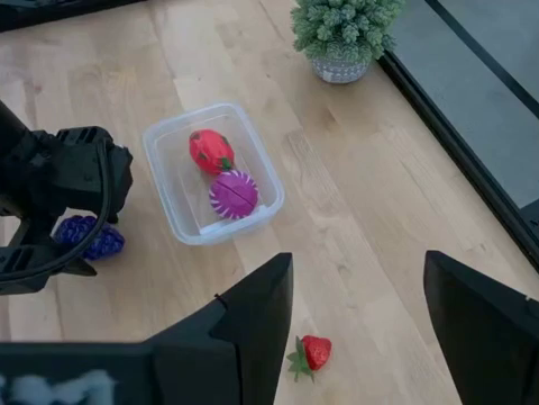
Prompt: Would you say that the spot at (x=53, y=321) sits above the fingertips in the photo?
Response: No.

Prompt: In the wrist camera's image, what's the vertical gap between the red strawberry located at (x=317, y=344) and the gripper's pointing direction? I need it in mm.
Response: You need 189 millimetres down.

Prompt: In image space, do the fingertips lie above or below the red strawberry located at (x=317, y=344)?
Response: In the image, the fingertips are above the red strawberry located at (x=317, y=344).

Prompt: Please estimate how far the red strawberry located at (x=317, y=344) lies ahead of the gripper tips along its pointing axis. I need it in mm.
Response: About 181 millimetres along the axis.

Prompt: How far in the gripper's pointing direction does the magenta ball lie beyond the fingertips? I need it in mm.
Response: 278 millimetres or so.

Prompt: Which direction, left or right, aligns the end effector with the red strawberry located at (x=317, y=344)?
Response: Left.

